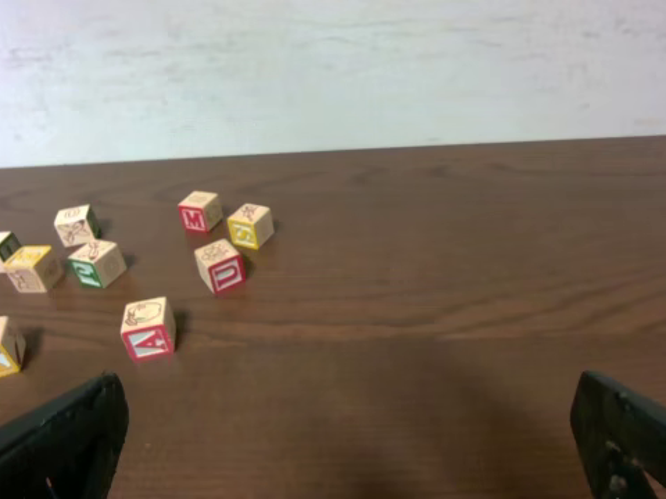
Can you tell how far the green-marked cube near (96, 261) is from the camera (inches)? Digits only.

14.9

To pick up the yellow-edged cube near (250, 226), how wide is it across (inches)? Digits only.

1.6

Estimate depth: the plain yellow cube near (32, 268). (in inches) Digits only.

14.9

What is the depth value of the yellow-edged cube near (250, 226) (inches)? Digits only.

16.3

